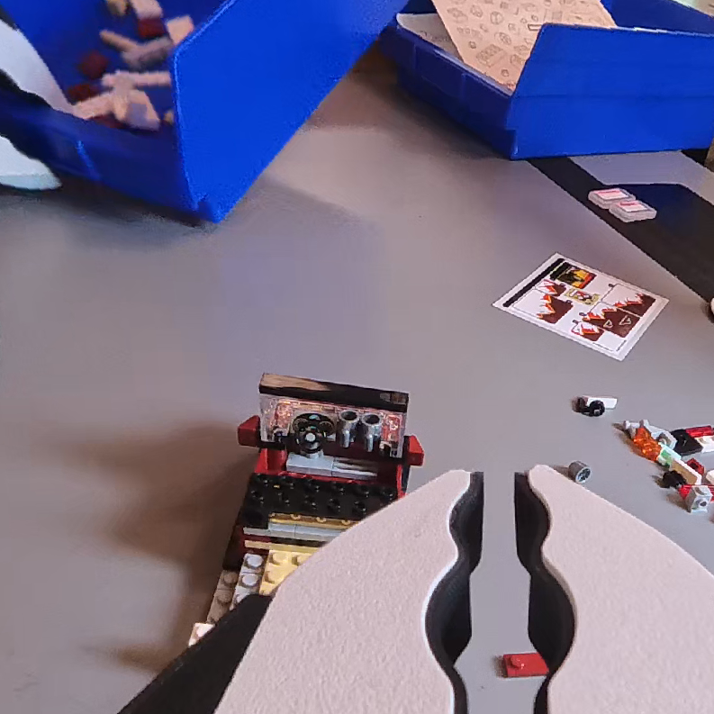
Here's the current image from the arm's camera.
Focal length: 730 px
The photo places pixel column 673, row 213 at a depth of 59.7 centimeters.
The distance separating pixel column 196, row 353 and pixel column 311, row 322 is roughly 6.2 centimeters.
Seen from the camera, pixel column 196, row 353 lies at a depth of 37.1 centimeters.
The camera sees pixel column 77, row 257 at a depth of 43.9 centimeters.
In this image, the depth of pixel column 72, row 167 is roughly 46.7 centimeters.
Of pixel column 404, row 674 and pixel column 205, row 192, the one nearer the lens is pixel column 404, row 674.
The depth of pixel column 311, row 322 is 40.3 centimeters.
